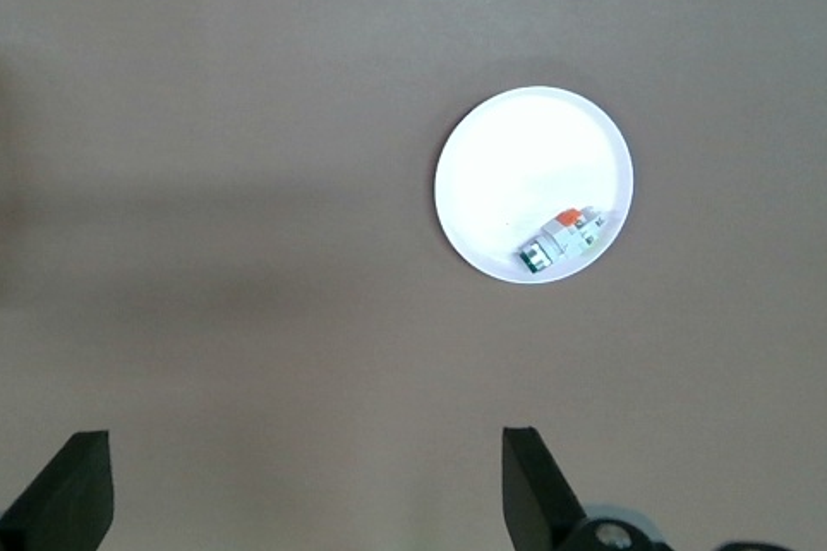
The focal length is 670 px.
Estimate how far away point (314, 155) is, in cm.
62.6
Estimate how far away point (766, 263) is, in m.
0.65
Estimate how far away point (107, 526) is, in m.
0.15
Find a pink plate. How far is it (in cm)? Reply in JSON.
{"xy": [501, 153], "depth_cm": 62.1}
